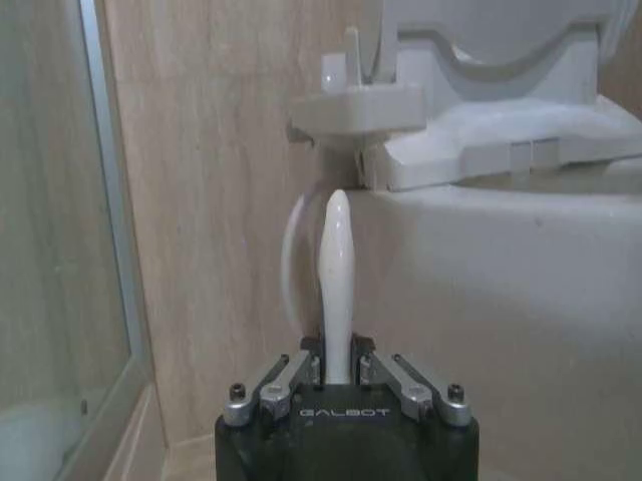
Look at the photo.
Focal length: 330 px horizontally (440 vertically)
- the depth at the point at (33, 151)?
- Approx. 49.5cm
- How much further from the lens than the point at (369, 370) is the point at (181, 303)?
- Approx. 50.0cm
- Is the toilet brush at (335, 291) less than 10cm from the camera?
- Nope
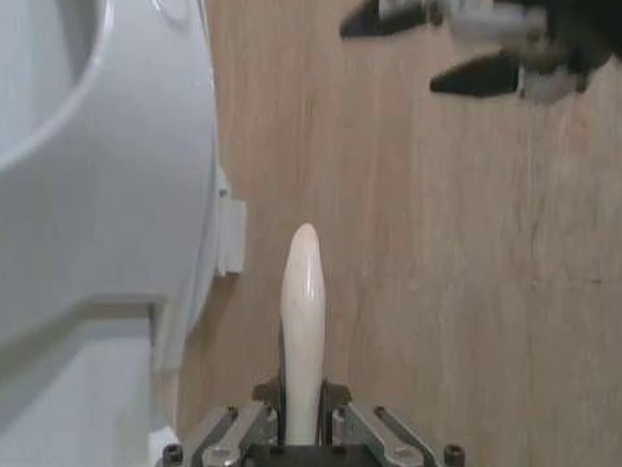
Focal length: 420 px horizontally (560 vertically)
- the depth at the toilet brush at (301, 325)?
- Approx. 17.2cm
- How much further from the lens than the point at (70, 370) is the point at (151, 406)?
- Approx. 4.4cm
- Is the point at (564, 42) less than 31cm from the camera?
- Yep
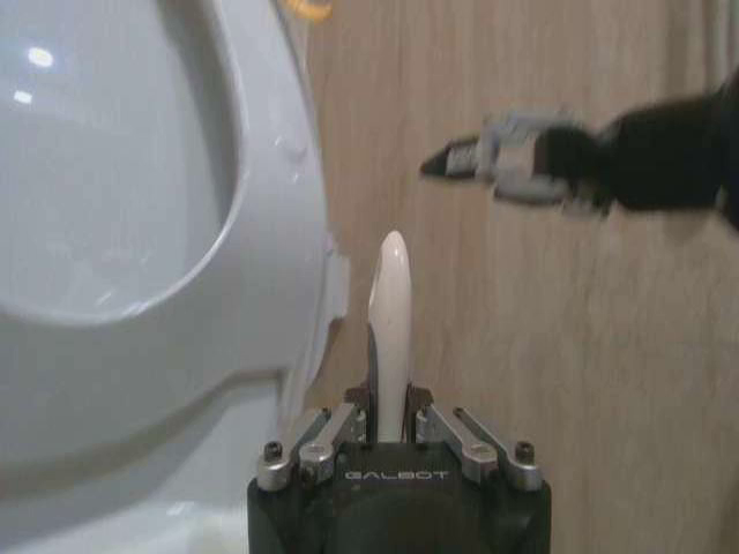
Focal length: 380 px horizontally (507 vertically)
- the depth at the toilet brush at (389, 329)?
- Approx. 17.3cm
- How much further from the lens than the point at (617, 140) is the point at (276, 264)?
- Approx. 9.2cm
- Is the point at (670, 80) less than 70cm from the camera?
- Yep
